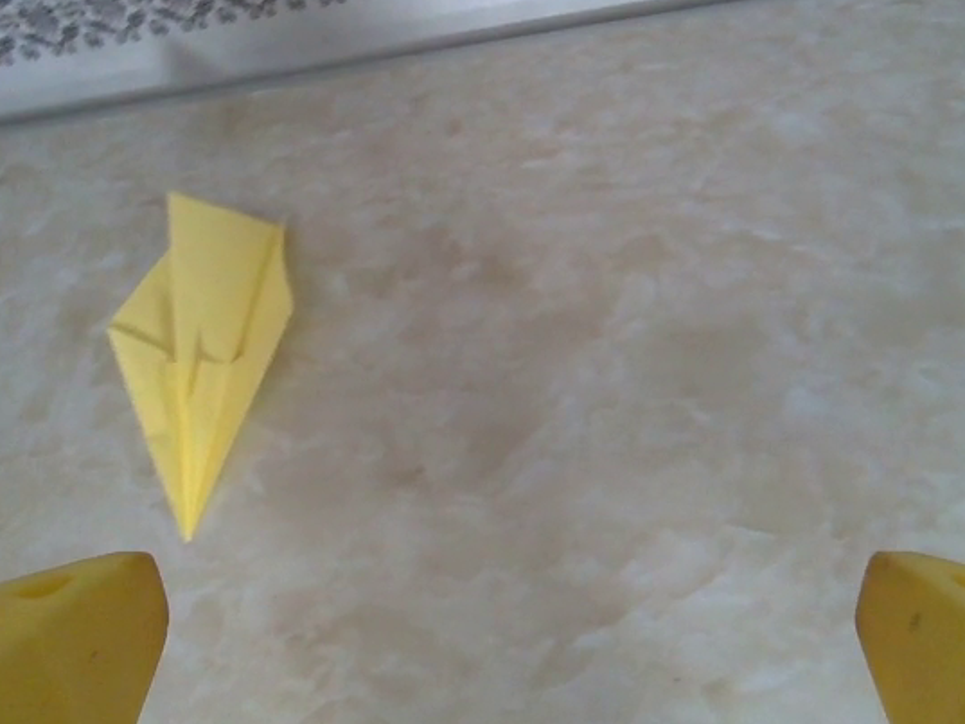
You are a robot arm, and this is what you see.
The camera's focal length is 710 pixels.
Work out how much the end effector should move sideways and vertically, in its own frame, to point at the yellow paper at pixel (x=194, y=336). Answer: 0.174 meters to the left, then 0.105 meters down.
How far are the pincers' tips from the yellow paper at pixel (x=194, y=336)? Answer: 0.347 meters.
